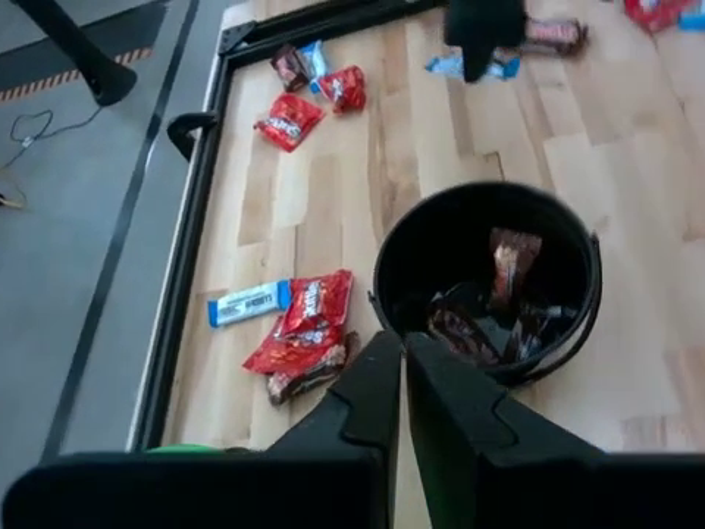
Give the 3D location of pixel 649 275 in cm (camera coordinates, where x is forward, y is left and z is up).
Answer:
(39.2, -24.9, -0.9)

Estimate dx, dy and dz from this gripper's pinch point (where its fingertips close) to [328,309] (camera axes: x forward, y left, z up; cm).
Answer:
(34.1, 3.5, -2.2)

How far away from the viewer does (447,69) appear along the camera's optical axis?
1.936 feet

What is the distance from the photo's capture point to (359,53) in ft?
2.180

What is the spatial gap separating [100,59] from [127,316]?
1530 millimetres

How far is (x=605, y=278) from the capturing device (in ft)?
1.323

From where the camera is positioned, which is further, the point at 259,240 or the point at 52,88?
the point at 52,88

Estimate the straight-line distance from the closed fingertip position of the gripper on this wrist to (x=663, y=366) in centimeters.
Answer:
33.9

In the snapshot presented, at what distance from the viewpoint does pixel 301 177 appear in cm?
58.0

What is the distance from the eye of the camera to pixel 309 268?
1.674ft

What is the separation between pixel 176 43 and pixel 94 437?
6.926 feet

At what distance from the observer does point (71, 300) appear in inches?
74.45

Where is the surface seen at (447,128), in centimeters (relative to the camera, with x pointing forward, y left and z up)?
(54.5, -10.9, 15.6)

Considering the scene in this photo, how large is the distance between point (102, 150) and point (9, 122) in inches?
37.70

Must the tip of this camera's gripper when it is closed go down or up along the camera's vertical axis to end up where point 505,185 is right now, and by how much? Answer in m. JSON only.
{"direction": "up", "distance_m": 0.077}

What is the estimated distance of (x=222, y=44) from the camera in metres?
0.757

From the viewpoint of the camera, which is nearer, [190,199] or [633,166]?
[633,166]

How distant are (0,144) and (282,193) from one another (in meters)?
2.938

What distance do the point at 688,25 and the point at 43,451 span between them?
1.951m

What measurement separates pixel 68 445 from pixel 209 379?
55.18 inches

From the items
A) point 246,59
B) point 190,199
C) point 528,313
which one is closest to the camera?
point 528,313

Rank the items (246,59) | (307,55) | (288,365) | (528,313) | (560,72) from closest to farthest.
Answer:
1. (528,313)
2. (288,365)
3. (560,72)
4. (307,55)
5. (246,59)

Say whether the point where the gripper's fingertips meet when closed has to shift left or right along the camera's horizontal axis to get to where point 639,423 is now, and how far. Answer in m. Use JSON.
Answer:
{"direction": "right", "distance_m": 0.199}

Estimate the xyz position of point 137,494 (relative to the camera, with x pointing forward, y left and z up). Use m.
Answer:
(0.035, 0.016, -0.017)

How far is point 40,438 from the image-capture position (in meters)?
1.598

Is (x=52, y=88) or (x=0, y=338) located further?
(x=52, y=88)

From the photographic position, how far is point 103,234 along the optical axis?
202.8 centimetres
